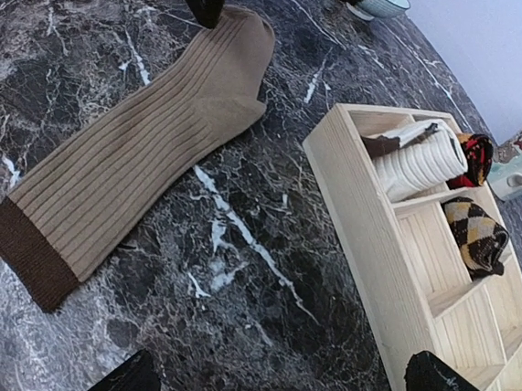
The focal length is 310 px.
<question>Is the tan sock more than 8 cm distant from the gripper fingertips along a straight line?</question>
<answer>Yes.</answer>
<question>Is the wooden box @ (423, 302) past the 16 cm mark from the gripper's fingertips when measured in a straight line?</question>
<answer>No.</answer>
